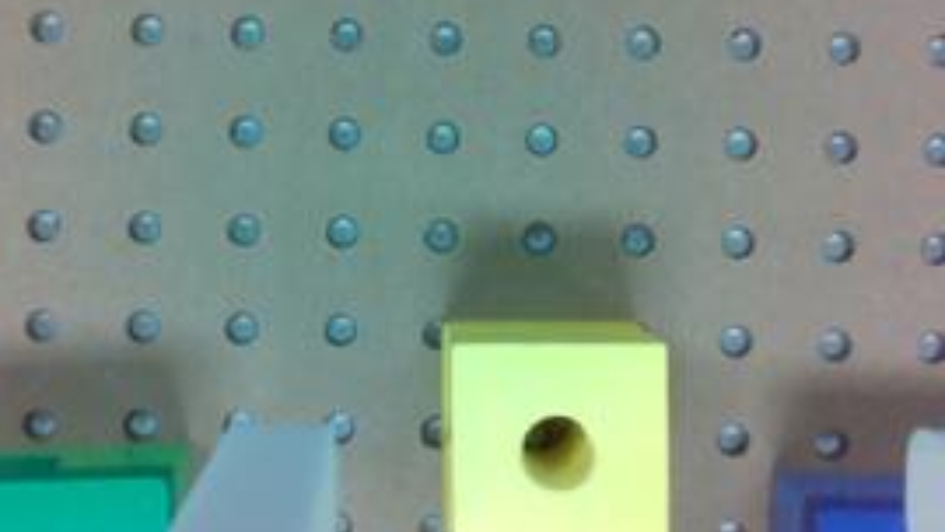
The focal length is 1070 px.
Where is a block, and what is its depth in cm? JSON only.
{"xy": [554, 404], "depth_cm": 24.1}
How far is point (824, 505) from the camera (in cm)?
25.0
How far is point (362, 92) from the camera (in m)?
0.270
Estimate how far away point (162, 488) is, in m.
0.243
